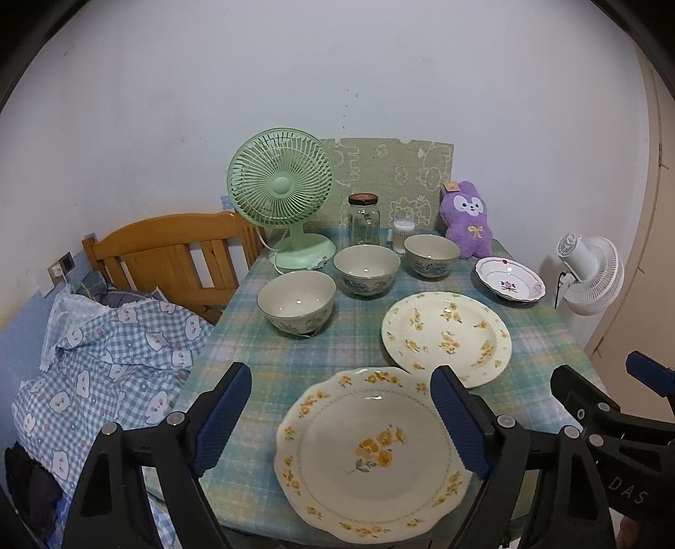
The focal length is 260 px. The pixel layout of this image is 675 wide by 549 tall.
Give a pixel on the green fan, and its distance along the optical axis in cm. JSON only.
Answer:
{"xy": [281, 190], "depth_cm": 44.6}

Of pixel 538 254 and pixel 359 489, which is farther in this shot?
pixel 538 254

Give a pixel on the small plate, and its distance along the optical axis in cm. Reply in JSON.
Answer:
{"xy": [509, 278], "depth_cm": 51.2}

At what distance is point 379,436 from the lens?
0.266 m

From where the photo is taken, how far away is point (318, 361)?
0.374 meters

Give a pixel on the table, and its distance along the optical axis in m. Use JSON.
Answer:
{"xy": [236, 338], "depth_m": 0.418}

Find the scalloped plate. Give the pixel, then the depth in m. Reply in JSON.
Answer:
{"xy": [371, 455], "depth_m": 0.246}

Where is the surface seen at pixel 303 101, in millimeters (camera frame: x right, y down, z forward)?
(-96, -502, 531)

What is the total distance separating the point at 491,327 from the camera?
1.182 feet

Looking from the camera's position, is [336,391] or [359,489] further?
[336,391]

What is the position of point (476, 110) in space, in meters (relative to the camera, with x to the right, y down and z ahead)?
(0.375, -0.505, 0.503)

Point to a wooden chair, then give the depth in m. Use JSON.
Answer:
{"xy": [168, 257], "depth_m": 0.789}

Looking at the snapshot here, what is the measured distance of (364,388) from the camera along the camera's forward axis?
1.007ft

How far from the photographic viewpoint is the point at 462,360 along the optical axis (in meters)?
0.344

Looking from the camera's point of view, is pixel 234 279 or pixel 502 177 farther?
pixel 234 279

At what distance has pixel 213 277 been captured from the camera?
2.757ft

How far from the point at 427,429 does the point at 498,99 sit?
0.811 meters

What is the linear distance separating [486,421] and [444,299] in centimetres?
38.3

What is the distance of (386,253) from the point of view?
1.649 feet

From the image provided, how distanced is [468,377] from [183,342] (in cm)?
82.3

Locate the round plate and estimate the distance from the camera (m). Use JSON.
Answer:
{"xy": [446, 338], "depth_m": 0.386}

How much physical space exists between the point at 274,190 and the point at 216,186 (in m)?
0.362

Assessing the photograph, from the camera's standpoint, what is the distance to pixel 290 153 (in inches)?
16.51
